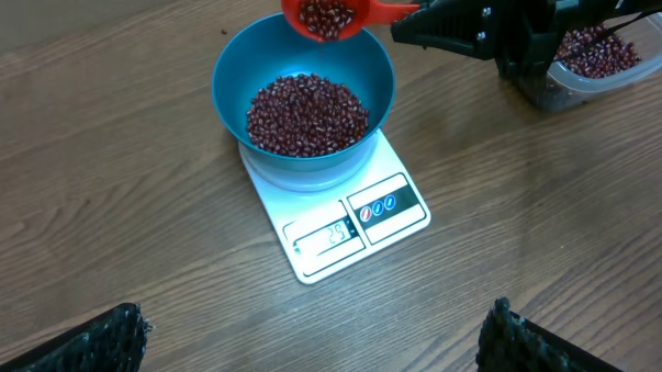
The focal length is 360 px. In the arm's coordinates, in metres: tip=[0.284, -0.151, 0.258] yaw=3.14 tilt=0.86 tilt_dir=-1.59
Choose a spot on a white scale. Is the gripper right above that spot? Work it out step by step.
White scale: at (347, 209)
Where the gripper would land: (311, 342)
Gap right in the image ≈ 0.035 m
Gap up in the image ≈ 0.128 m
Image right, in the arm's axes = (cos(yaw), sin(yaw)) = (cos(3.14), sin(3.14)) = (-1.000, 0.002)
Image up, in the arm's axes = (-sin(yaw), cos(yaw)) = (-0.002, -1.000)
Move = gap right × image right + gap up × image up = 0.035 × (-1.000, 0.002) + 0.128 × (-0.002, -1.000) = (-0.035, -0.128) m
New position = tip + move = (0.284, -0.151) + (-0.035, -0.128) = (0.249, -0.279) m
Length of the move = √((-0.035)² + (-0.128)²) = 0.133 m
Lined up (within 0.02 m)? 0.133 ≥ 0.02, so no
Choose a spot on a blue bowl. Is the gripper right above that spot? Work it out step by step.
Blue bowl: at (269, 53)
Where the gripper would land: (311, 342)
Gap right in the image ≈ -0.049 m
Gap up in the image ≈ 0.282 m
Image right, in the arm's axes = (cos(yaw), sin(yaw)) = (cos(3.14), sin(3.14)) = (-1.000, 0.002)
Image up, in the arm's axes = (-sin(yaw), cos(yaw)) = (-0.002, -1.000)
Move = gap right × image right + gap up × image up = -0.049 × (-1.000, 0.002) + 0.282 × (-0.002, -1.000) = (0.048, -0.282) m
New position = tip + move = (0.284, -0.151) + (0.048, -0.282) = (0.332, -0.433) m
Length of the move = √(0.048² + (-0.282)²) = 0.286 m
Lined up (within 0.02 m)? 0.286 ≥ 0.02, so no
